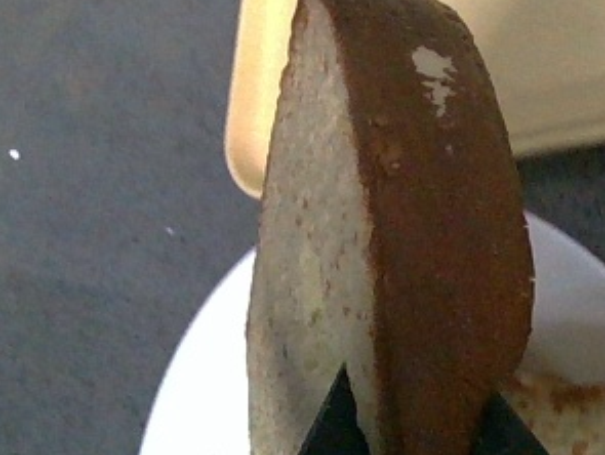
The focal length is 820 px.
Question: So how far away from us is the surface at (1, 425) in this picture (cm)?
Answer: approx. 44.3 cm

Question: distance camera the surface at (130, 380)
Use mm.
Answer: approx. 373 mm

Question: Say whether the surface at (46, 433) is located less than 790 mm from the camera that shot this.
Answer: yes

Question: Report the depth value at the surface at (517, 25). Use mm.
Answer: approx. 261 mm

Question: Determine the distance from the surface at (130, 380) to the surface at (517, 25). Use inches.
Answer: approx. 9.0 in

